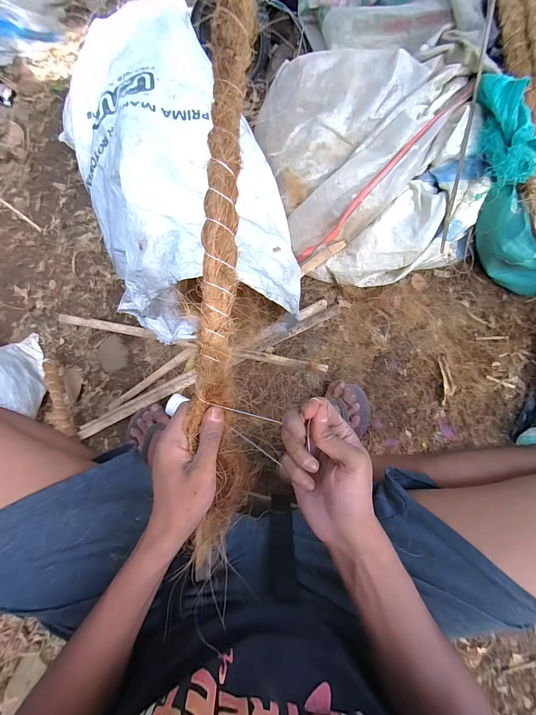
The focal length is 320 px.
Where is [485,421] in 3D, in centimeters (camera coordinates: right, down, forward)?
(49.7, 14.6, 72.5)

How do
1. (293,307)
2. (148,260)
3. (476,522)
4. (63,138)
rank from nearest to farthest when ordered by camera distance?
(476,522) → (148,260) → (293,307) → (63,138)

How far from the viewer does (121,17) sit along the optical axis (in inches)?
27.46

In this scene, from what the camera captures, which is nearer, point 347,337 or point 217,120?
point 217,120

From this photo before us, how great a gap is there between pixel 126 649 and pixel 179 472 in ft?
0.59

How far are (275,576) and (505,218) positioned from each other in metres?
0.71

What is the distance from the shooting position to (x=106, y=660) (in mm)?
291

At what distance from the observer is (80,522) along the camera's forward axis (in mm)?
353

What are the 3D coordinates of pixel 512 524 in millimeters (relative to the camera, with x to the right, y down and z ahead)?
(274, 187, 355)

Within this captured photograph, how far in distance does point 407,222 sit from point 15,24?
1400mm

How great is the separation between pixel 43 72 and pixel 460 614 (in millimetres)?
1723

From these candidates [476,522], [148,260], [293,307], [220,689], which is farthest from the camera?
[293,307]

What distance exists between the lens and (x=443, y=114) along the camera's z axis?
57.3 cm

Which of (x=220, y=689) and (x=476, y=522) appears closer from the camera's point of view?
(x=220, y=689)

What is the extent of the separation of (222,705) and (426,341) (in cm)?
69.7

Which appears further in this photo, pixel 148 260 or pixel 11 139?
pixel 11 139

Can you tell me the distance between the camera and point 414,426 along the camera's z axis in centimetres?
72.4

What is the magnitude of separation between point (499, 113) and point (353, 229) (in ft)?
0.93

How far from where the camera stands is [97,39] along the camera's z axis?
678 mm

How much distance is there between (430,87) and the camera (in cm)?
56.1

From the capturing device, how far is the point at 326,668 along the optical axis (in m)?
0.30

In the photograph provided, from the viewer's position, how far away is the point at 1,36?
3.324 feet

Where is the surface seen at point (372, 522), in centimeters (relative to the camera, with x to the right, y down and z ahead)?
(9.8, 15.6, 29.9)
